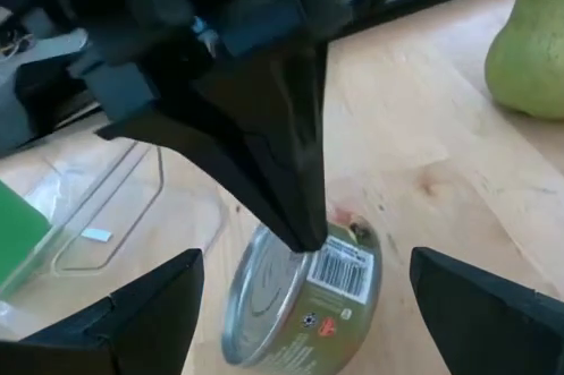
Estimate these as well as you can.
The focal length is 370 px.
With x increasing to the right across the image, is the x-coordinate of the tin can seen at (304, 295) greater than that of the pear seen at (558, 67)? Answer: no
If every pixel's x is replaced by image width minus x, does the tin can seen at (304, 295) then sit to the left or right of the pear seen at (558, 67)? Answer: right
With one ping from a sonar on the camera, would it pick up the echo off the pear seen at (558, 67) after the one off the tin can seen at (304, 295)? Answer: yes
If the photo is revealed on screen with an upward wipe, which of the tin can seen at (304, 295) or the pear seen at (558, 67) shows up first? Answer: the tin can
